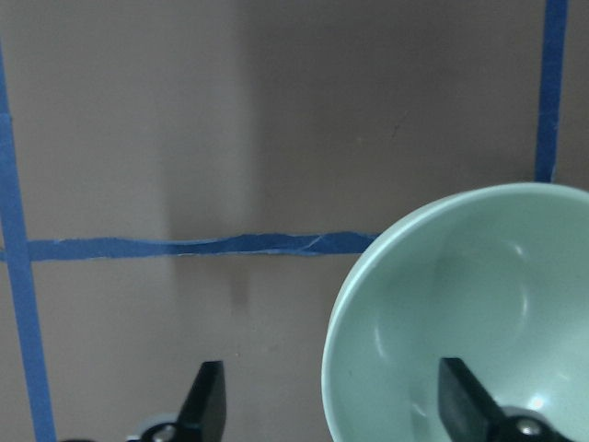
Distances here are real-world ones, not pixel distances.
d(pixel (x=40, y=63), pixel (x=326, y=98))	4.7 in
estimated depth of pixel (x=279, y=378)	8.2 in
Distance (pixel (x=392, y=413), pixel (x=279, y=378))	2.2 in
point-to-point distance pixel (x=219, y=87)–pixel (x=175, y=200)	2.1 in
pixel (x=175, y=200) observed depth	7.4 in
